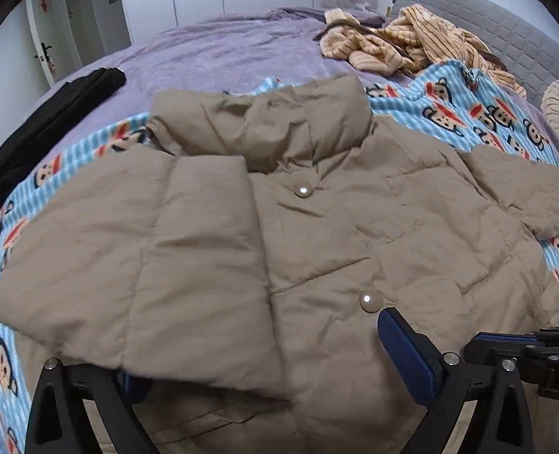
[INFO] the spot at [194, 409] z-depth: 10 cm
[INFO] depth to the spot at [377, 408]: 9 cm
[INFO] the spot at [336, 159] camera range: 22 cm
